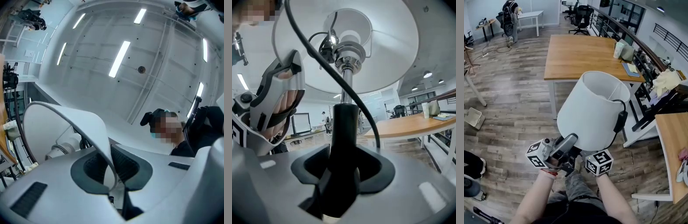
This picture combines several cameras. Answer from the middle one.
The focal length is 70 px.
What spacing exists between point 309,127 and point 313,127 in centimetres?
344.5

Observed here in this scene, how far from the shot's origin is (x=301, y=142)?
10.223 feet

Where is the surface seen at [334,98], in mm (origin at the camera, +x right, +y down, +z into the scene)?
(-871, -1239, 6026)

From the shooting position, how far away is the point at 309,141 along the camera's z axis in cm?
325.7

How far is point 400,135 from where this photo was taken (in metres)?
0.44

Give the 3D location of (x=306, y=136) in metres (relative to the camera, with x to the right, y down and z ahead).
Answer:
(-0.797, 0.513, 1.238)

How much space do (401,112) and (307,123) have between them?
3605mm

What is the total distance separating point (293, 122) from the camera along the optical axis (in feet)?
3.60

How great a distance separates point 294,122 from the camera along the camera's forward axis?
1.11 metres

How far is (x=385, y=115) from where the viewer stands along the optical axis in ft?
13.25

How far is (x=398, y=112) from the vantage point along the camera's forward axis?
2.56 m

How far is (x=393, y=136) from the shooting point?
476 mm

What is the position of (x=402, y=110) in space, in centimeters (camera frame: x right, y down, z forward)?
(267.3, -4.9, 243.9)

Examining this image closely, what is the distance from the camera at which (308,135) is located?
128.5cm

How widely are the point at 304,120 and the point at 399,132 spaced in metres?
1.60
